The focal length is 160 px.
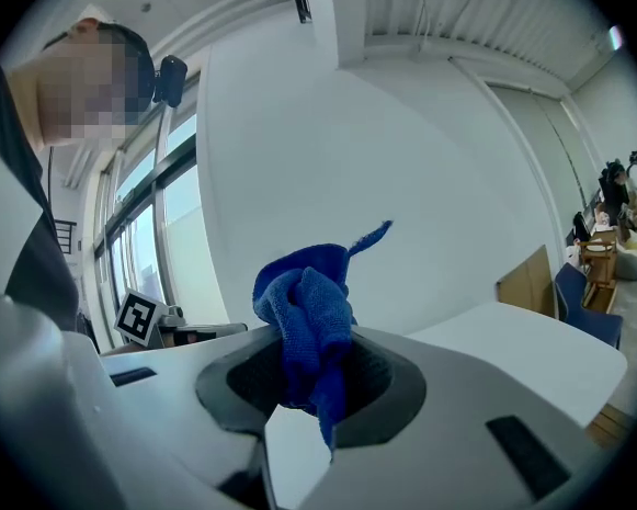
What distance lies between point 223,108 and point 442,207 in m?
1.61

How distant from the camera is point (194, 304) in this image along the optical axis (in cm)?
126.4

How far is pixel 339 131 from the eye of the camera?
76.5 cm

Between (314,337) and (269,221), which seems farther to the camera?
(269,221)

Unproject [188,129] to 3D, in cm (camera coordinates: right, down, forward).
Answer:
(-153.1, -143.9, 131.0)

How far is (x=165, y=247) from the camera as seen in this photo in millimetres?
1298

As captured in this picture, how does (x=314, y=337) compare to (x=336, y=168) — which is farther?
(x=336, y=168)

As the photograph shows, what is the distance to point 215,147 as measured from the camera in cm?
86.4

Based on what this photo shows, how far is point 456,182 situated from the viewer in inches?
26.89

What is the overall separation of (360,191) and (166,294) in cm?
186.0

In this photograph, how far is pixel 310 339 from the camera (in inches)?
3.34

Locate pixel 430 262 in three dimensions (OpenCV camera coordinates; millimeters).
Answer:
(532, 43, 707)

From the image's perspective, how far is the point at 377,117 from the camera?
2.416ft

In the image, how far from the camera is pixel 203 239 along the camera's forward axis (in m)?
1.24

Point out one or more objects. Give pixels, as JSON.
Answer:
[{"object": "blue cloth", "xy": [307, 301]}]

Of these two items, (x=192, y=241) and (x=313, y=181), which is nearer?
(x=313, y=181)

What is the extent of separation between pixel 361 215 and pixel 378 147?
1.284ft

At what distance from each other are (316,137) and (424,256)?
0.83m
